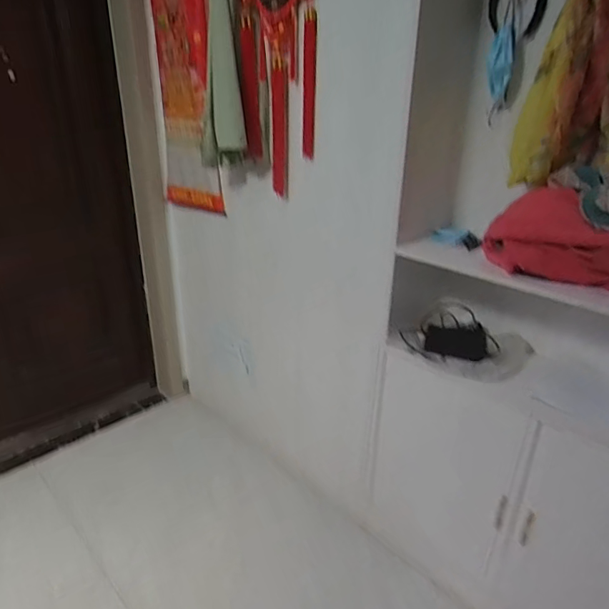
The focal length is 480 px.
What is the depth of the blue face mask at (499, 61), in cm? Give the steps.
Edge pixels: (507, 21), (496, 102)
Physical size ≈ 22.1 cm
Apparent size = √((507 − 496)² + (102 − 21)²) = 82 px
Distance from the camera = focal length × physical size ÷ apparent size = 480 × 22.1 ÷ 82 = 129.4 cm
